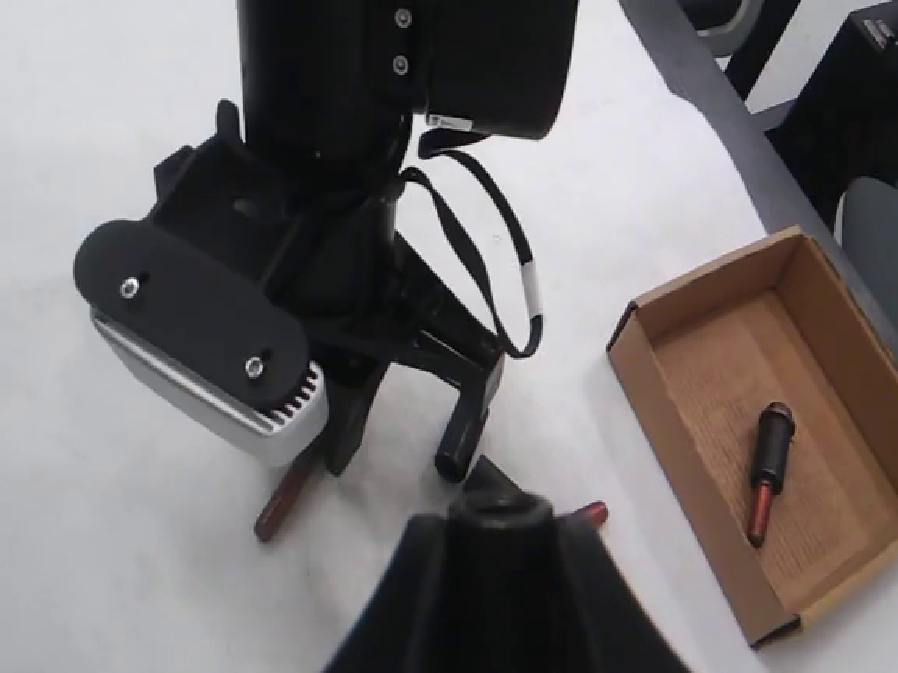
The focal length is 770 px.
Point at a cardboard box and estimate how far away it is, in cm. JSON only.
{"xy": [760, 327], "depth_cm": 43.9}
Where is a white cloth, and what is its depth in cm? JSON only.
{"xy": [158, 628], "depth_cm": 28.0}
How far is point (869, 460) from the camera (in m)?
0.413
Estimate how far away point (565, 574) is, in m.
0.101
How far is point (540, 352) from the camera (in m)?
0.395
